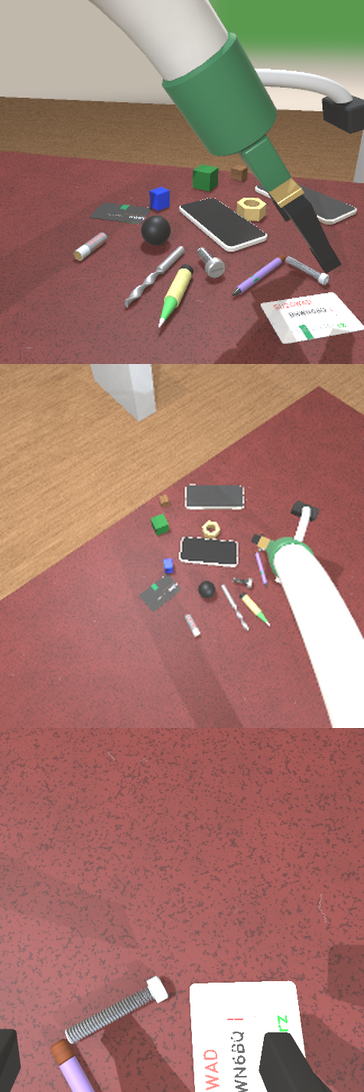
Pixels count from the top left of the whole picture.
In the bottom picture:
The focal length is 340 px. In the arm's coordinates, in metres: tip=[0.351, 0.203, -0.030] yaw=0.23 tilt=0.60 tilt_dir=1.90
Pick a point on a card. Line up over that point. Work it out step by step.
Card: pixel (238, 1032)
Spot straight below the gripper: (149, 1035)
Gap right in the image ≈ 0.045 m
Gap up in the image ≈ 0.003 m
Image right, in the arm's axes = (cos(yaw), sin(yaw)) = (cos(0.23), sin(0.23)) = (0.974, 0.228)
Image up, in the arm's axes = (-sin(yaw), cos(yaw)) = (-0.228, 0.974)
Move = gap right * image right + gap up * image up = 0.045 * (0.974, 0.228) + 0.003 * (-0.228, 0.974) = (0.043, 0.013) m
Goal = tip + move = (0.351, 0.203) + (0.043, 0.013) = (0.394, 0.216) m
Distance to move = sqrt(0.043^2 + 0.013^2) = 0.045 m
Lined up to begin with (within 0.02 m)? 0.045 >= 0.02, so no
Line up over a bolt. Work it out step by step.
Bolt: pixel (117, 1010)
Spot straight below the gripper: (149, 1035)
Gap right in the image ≈ -0.015 m
Gap up in the image ≈ 0.013 m
Image right, in the arm's axes = (cos(yaw), sin(yaw)) = (cos(0.23), sin(0.23)) = (0.974, 0.228)
Image up, in the arm's axes = (-sin(yaw), cos(yaw)) = (-0.228, 0.974)
Move = gap right * image right + gap up * image up = -0.015 * (0.974, 0.228) + 0.013 * (-0.228, 0.974) = (-0.018, 0.009) m
Goal = tip + move = (0.351, 0.203) + (-0.018, 0.009) = (0.333, 0.212) m
Distance to move = sqrt((-0.018)^2 + 0.009^2) = 0.02012 m
Lined up to begin with (within 0.02 m)? 0.02012 >= 0.02, so no
